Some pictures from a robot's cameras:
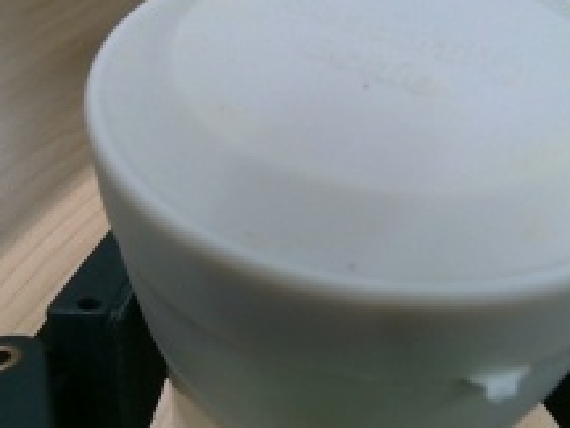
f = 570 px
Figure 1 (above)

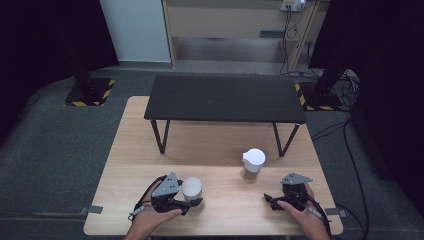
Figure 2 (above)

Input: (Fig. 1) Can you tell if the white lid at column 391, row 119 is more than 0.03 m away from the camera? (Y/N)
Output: Y
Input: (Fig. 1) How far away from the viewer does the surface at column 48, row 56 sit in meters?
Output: 0.265
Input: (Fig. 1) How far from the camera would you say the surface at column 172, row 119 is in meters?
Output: 0.057
